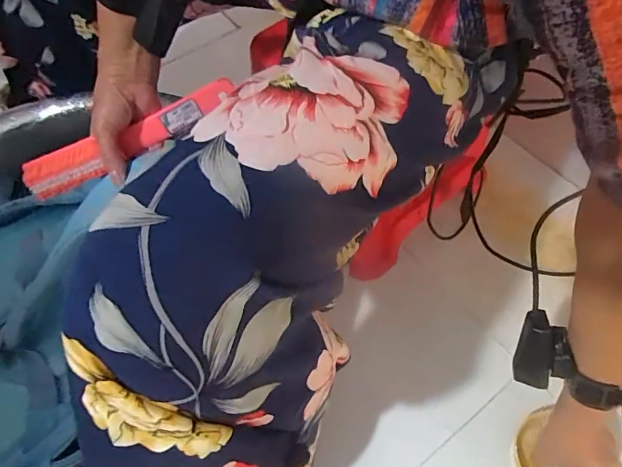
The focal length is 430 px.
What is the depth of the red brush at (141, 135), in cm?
48.8
